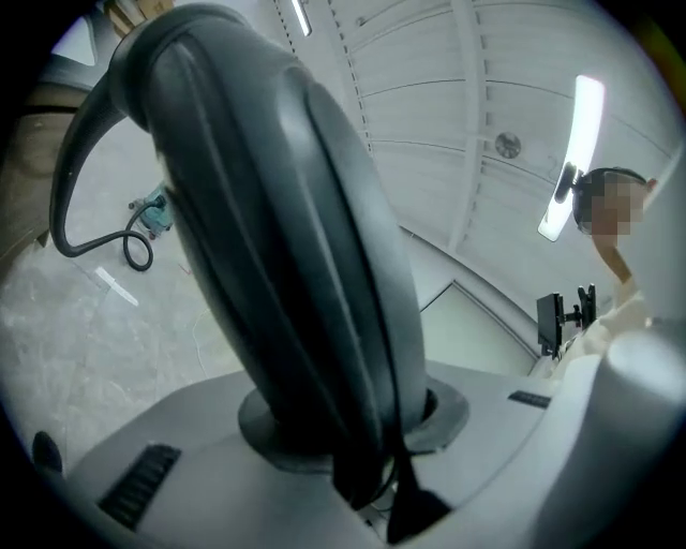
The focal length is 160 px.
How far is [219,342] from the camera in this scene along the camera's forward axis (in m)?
1.07

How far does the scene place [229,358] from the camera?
107.8 cm

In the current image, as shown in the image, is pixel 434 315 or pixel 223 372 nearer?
pixel 223 372

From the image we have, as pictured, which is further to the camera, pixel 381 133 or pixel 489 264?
pixel 381 133

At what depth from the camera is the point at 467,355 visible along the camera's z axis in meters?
1.46

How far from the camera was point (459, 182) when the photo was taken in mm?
1508

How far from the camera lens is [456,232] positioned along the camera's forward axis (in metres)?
1.77

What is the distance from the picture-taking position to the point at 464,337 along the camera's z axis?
159.6cm

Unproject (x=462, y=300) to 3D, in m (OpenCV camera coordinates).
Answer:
(1.549, 0.362, 1.870)

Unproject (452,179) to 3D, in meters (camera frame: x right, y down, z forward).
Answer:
(1.267, -1.117, 1.558)

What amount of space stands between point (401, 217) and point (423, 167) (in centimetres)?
102.6

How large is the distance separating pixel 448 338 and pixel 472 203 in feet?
5.22

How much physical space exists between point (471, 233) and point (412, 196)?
1.07m

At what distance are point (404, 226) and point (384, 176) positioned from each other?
3.268 feet

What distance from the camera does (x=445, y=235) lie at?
7.121ft

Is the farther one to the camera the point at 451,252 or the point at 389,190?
the point at 389,190

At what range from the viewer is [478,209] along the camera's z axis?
1.51 meters

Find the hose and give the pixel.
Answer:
(60, 204)

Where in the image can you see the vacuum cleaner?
(151, 209)
